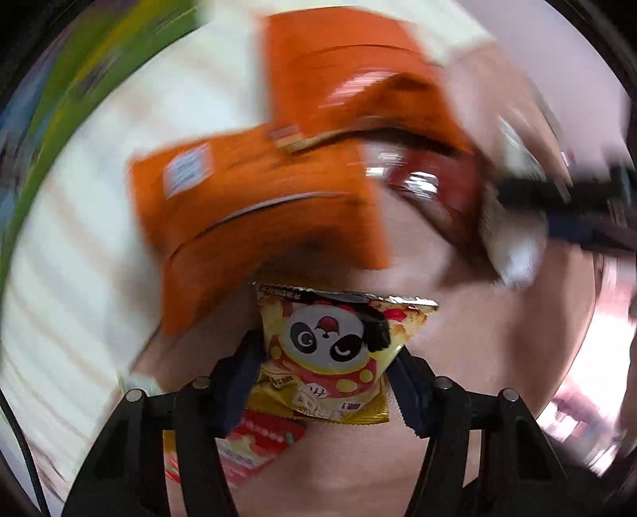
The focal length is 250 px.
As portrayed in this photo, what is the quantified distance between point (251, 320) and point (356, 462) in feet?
0.420

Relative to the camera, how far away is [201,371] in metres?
0.100

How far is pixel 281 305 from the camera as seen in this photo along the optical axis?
0.087m

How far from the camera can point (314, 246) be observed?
10.4 centimetres

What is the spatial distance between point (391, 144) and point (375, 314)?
7.7 centimetres

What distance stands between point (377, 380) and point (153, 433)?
0.087 m

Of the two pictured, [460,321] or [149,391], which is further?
[460,321]

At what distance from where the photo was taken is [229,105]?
8.0 centimetres

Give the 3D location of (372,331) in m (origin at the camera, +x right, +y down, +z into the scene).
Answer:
(0.018, 0.021, 0.081)

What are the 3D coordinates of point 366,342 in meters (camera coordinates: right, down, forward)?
(0.016, 0.026, 0.083)

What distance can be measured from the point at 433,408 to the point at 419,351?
0.193 ft

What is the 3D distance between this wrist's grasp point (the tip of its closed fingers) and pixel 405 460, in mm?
125

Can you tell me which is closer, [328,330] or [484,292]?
[328,330]

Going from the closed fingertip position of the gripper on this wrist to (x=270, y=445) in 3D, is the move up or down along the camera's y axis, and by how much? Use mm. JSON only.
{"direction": "down", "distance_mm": 72}

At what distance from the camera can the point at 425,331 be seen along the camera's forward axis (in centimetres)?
12.0

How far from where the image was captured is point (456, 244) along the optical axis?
0.386 ft

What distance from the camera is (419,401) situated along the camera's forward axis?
0.221 ft

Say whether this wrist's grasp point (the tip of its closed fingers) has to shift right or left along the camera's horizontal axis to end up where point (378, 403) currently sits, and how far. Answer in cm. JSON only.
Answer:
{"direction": "right", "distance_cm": 2.7}

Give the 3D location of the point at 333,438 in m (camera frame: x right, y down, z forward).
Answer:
(0.008, 0.106, 0.126)

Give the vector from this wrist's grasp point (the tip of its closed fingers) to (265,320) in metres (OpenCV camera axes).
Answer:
(-0.021, -0.015, -0.040)

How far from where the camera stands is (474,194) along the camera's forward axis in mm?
108

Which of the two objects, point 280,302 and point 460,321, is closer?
point 280,302

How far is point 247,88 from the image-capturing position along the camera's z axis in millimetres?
80

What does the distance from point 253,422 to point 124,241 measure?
11.4 cm

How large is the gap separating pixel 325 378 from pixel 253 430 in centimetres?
7.0
